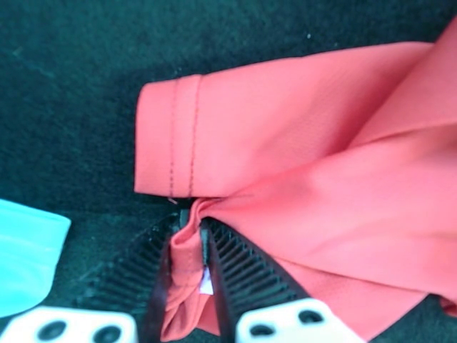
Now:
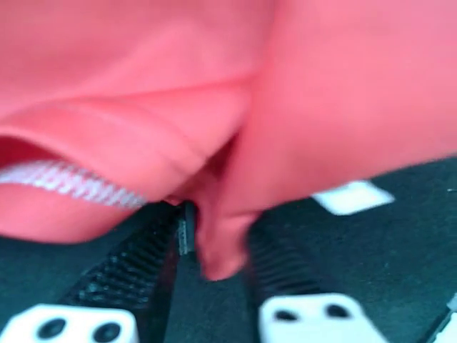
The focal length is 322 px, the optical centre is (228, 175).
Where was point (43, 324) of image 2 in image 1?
on the gripper
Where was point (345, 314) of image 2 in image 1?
on the gripper
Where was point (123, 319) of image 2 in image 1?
on the gripper
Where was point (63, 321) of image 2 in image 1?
on the gripper
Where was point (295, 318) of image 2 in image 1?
on the gripper
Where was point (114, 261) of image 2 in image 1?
on the gripper
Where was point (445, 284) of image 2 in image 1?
out of view
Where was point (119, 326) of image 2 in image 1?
on the gripper
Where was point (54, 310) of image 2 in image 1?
on the gripper
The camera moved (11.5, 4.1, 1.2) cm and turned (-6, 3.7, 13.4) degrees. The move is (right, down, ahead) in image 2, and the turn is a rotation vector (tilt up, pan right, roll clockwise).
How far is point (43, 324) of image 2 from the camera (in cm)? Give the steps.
In image 1: it moves with the camera, so can't triangulate
Depth: about 7.2 cm
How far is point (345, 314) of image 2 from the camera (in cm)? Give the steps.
In image 1: it moves with the camera, so can't triangulate
Depth: about 8.1 cm
